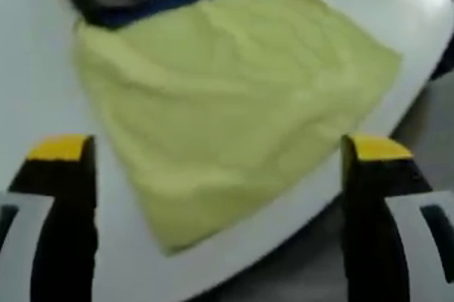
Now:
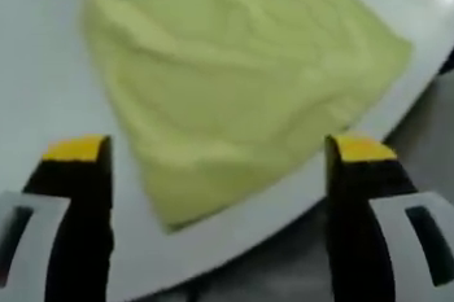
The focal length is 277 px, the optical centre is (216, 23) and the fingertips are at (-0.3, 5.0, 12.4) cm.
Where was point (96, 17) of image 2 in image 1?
[87, 54]
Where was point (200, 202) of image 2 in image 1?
[196, 226]
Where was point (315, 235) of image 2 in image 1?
[325, 241]
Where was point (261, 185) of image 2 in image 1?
[253, 208]
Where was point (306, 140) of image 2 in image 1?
[297, 161]
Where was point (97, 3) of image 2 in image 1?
[87, 40]
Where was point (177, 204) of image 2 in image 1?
[175, 228]
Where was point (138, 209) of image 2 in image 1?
[138, 234]
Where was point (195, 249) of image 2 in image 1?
[194, 269]
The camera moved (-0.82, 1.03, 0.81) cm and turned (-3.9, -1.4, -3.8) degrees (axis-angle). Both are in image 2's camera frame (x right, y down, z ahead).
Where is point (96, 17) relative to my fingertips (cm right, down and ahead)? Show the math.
Same point in image 1: (87, 54)
Lens distortion: too large to triangulate
Depth ~ 24.7 cm
Right of the camera ~ -11.5 cm
Down from the camera ~ -0.5 cm
From the fingertips = (right, down, depth) - fingertips = (-11.5, -0.5, 24.7) - (-0.3, 5.0, 12.4) = (-11.2, -5.5, 12.3) cm
Between the fingers? no
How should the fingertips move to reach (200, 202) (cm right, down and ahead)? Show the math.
Same point in image 1: (196, 226)
Lens distortion: too large to triangulate
Depth ~ 15.5 cm
Right of the camera ~ -1.1 cm
Down from the camera ~ 11.9 cm
From the fingertips = (right, down, depth) - fingertips = (-1.1, 11.9, 15.5) - (-0.3, 5.0, 12.4) = (-0.8, 6.9, 3.1) cm
Between the fingers? no
